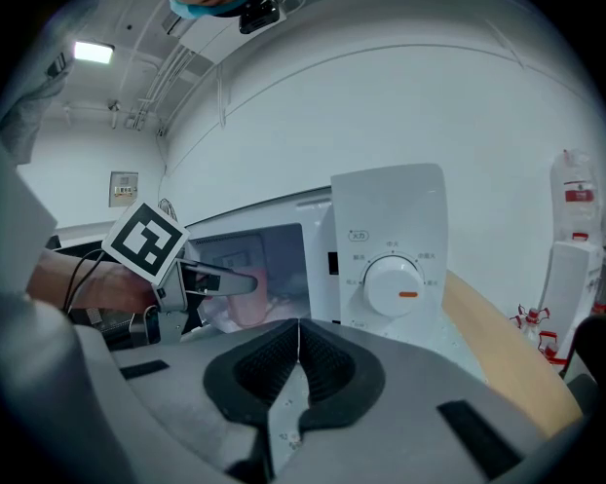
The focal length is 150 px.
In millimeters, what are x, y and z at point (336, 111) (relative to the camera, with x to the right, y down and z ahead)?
(185, -719, 645)

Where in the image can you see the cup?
(246, 304)

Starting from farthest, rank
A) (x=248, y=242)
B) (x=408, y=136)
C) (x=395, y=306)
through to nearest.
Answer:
(x=408, y=136)
(x=248, y=242)
(x=395, y=306)

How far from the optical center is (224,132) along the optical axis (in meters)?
1.01

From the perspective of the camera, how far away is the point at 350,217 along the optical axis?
99 mm

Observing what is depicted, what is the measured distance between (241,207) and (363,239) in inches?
6.05

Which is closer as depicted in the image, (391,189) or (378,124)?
(391,189)

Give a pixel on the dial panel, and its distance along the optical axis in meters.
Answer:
(395, 273), 0.081 meters

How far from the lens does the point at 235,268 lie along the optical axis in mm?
415

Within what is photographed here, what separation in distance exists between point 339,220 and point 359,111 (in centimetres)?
87.5

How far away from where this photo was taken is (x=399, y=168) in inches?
3.13

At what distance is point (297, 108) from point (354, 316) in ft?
3.58

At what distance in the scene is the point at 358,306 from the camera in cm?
10.4

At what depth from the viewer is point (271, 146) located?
846 mm

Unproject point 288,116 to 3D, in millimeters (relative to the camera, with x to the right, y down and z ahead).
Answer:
(-88, -795, 765)

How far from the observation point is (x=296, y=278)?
469 mm

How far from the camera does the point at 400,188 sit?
0.267 feet

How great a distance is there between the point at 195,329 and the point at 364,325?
377mm
